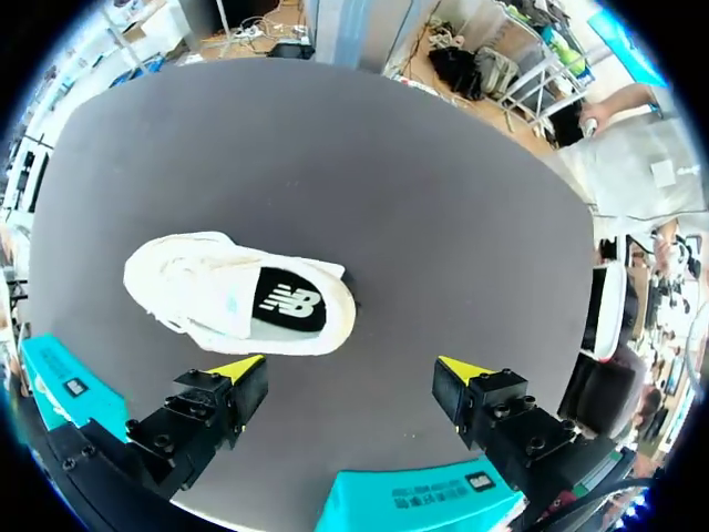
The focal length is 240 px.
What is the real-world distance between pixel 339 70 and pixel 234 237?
308 mm

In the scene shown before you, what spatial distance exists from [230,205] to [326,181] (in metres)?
0.12

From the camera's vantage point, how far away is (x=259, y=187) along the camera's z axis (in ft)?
0.86

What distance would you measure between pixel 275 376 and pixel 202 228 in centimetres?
21.1

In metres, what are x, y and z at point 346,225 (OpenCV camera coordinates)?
(-0.007, -0.056, 0.280)

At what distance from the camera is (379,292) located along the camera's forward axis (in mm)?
287

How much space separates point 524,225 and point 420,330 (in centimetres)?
26.9

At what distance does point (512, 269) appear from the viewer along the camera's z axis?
0.32 metres

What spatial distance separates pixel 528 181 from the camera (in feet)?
1.09

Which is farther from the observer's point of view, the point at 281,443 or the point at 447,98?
the point at 447,98

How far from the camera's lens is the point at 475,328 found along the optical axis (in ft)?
1.02

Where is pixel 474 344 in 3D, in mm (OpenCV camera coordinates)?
(186, 110, 311)

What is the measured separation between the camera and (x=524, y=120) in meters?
1.26

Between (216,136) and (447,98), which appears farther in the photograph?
(447,98)

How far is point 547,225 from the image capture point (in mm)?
341

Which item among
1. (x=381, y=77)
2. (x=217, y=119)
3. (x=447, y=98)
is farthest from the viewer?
(x=447, y=98)

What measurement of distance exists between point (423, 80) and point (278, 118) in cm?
151.0

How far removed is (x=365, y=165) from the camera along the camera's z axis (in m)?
0.28

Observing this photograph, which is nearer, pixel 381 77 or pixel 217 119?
pixel 217 119

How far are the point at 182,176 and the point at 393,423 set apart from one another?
1.540ft

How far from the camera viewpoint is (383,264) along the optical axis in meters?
0.29

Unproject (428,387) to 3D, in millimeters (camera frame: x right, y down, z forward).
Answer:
(111, 169, 300)

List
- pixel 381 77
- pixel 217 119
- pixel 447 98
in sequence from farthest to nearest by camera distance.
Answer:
1. pixel 447 98
2. pixel 381 77
3. pixel 217 119
